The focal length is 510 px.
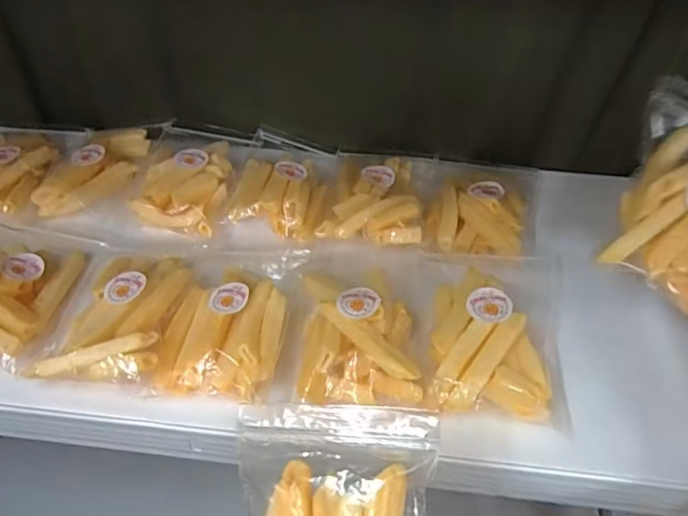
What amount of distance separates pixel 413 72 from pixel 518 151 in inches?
4.94

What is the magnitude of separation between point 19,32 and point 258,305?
37.0 centimetres

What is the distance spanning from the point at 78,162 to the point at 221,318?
0.224 meters

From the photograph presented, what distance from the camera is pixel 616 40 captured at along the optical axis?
412mm

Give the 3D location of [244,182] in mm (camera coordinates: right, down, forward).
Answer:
(-88, -67, 445)

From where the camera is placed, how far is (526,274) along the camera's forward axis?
0.377m

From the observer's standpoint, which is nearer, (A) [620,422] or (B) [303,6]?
(A) [620,422]

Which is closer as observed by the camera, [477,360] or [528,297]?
[477,360]

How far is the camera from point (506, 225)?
0.416m

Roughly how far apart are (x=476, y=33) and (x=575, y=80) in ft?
0.309

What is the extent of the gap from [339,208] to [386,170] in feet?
0.207

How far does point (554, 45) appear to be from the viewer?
43.5 centimetres

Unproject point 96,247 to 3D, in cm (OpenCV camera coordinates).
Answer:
(-20.8, -0.9, 41.9)

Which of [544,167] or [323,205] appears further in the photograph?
[544,167]

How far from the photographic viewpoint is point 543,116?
467 millimetres

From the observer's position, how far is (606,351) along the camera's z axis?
1.227 feet

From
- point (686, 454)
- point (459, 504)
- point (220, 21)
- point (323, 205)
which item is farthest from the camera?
point (459, 504)

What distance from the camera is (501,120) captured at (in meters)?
0.481

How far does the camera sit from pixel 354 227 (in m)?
0.411

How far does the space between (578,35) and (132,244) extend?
41.3cm

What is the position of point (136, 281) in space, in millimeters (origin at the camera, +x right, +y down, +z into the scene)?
(-147, 16, 354)

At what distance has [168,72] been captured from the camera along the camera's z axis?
0.499m

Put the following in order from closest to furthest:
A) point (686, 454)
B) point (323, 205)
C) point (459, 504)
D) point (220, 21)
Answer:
point (686, 454), point (323, 205), point (220, 21), point (459, 504)
